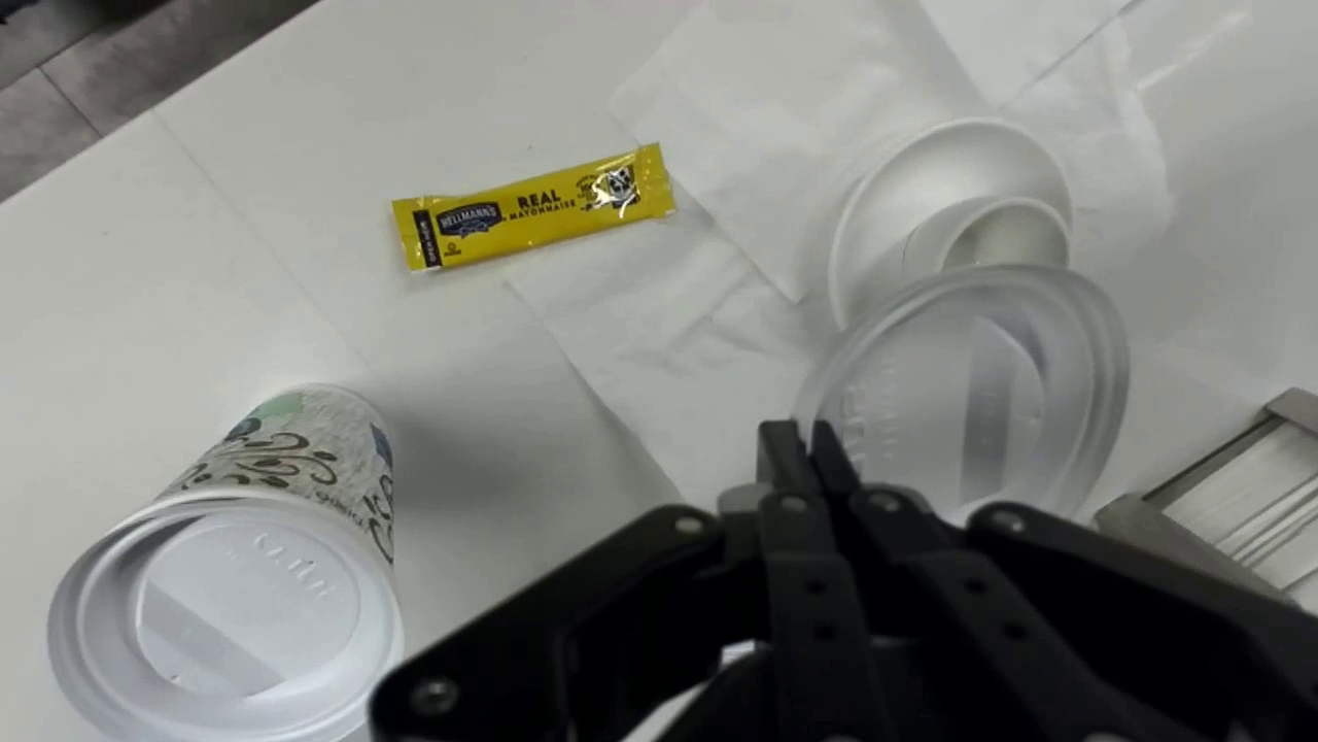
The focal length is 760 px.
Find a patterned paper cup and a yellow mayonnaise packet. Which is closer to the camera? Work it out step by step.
Patterned paper cup: at (308, 453), depth ≈ 25.0 cm
Yellow mayonnaise packet: at (536, 206), depth ≈ 30.3 cm
Comparison: 25.0 < 30.3
Closer: patterned paper cup
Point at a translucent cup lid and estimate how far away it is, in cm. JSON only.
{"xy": [928, 392], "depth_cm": 19.1}
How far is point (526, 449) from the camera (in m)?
0.350
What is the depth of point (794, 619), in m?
0.091
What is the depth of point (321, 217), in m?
0.294
